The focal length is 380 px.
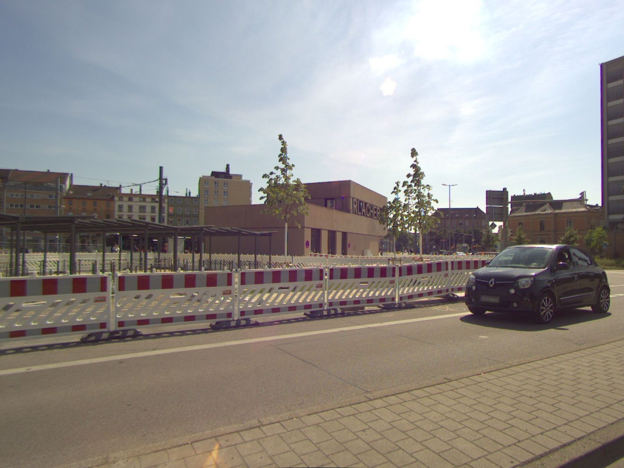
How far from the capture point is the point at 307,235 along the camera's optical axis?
90.6 ft

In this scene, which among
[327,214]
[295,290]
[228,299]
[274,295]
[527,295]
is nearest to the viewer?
[527,295]

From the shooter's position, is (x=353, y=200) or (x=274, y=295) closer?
(x=274, y=295)

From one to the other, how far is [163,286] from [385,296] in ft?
17.6

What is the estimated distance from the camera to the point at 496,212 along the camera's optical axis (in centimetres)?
3002

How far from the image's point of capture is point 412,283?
49.8 feet

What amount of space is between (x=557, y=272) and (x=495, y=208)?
80.2 feet

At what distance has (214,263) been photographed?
85.6 feet

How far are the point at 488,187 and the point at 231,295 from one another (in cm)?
2440

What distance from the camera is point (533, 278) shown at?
25.3ft

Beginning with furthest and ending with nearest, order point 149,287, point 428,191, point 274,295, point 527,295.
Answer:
1. point 428,191
2. point 274,295
3. point 527,295
4. point 149,287

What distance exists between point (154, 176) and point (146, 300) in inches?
715

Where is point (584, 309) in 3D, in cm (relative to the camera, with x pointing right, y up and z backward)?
(628, -166, -870)

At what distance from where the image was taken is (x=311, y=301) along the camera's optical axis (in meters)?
8.71

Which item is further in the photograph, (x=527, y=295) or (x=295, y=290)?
(x=295, y=290)

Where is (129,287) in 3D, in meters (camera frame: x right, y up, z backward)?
(-3.22, -0.91, -6.83)

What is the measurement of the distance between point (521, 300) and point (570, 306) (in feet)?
7.68

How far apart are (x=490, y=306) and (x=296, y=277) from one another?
4537 mm

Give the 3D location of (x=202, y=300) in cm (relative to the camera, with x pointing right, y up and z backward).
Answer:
(-293, -171, -1040)

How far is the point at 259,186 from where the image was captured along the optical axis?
15.3m

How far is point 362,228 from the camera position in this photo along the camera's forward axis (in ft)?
127

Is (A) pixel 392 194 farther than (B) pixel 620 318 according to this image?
Yes

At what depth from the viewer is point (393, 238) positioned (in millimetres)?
23620
